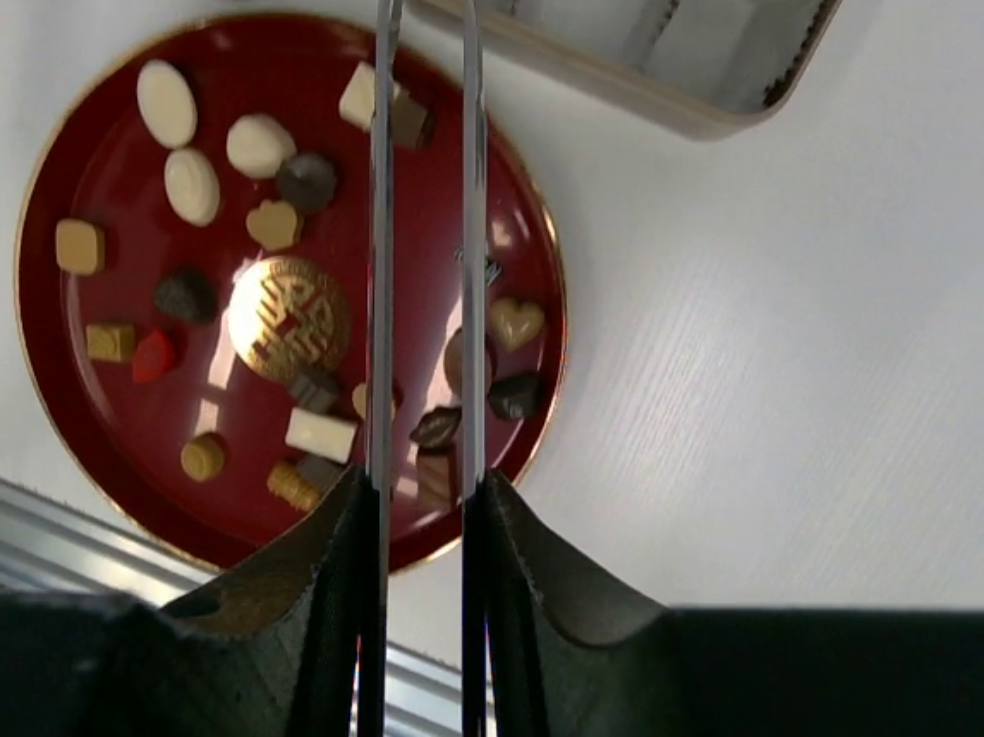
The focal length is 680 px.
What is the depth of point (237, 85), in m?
0.340
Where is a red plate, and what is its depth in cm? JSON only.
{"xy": [284, 66], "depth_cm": 33.5}
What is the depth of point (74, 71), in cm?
35.6
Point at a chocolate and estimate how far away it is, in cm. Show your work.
Location: (306, 174)
Edge pixels: (286, 160), (328, 202)
Apparent size = √((328 − 286)² + (202 − 160)²) = 59 px
True size ≈ 2.9 cm
Depth = focal length × true size ÷ apparent size = 680 × 2.9 ÷ 59 = 33.4 cm
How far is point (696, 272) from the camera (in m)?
0.336
